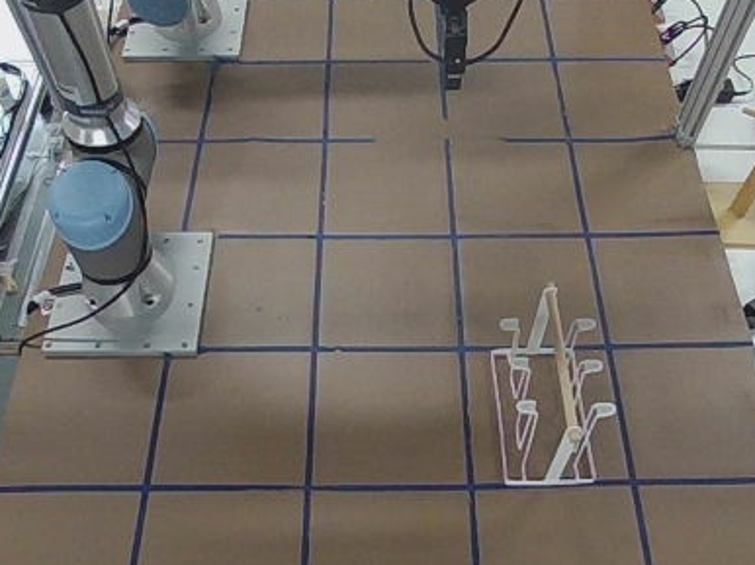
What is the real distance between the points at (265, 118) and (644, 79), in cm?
79.6
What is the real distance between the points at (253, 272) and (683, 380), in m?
0.74
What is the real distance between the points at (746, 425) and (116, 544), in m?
0.96
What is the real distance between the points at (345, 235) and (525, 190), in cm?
35.4
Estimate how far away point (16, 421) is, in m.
1.12
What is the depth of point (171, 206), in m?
1.34
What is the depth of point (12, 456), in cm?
108.8
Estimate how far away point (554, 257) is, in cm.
127.1
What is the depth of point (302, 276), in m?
1.26
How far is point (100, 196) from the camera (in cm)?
102.9
